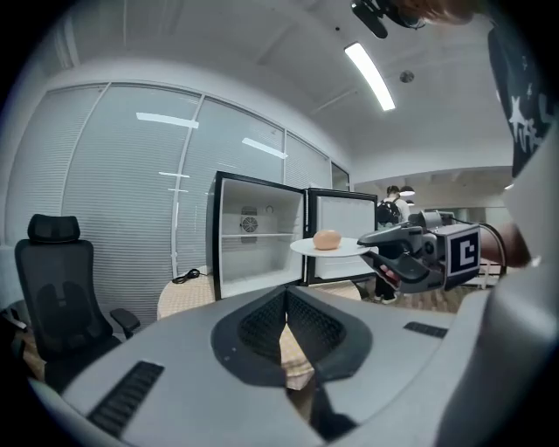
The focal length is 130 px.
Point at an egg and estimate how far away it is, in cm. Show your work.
Pixel: (327, 239)
Opposite edges: (313, 240), (340, 240)
Apparent size = 340 - 313 = 27 px
Actual size ≈ 5.3 cm
Distance from the camera = focal length · actual size / apparent size = 130 · 5.3 / 27 = 25.5 cm
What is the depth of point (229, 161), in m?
1.168
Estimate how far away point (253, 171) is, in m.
1.337
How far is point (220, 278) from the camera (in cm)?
40.6
